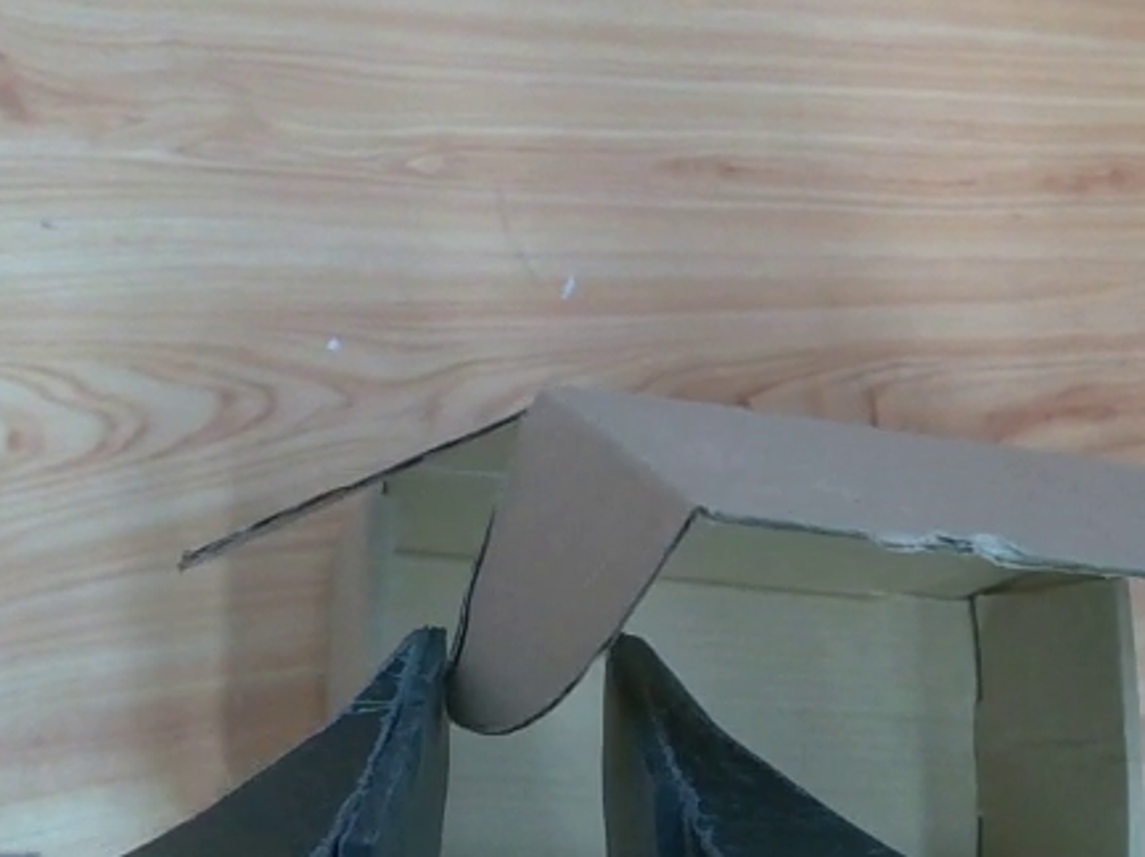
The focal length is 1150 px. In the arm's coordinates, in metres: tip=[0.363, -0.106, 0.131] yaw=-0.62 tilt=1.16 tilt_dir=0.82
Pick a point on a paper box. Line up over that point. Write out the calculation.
Paper box: at (866, 577)
Spot straight below the gripper: (522, 657)
Error right in the picture ≈ 0.128 m
Error up in the picture ≈ 0.041 m
Picture right, in the arm's axes = (cos(yaw), sin(yaw)) = (cos(-0.62), sin(-0.62)) = (0.814, -0.581)
Picture up, in the arm's axes = (-sin(yaw), cos(yaw)) = (0.581, 0.814)
Move = error right × picture right + error up × picture up = 0.128 × (0.814, -0.581) + 0.041 × (0.581, 0.814) = (0.128, -0.041) m
Goal = tip + move = (0.363, -0.106) + (0.128, -0.041) = (0.491, -0.147) m
Distance to move = √(0.128² + (-0.041)²) = 0.134 m
Lined up before moving (within 0.02 m)? 0.134 ≥ 0.02, so no
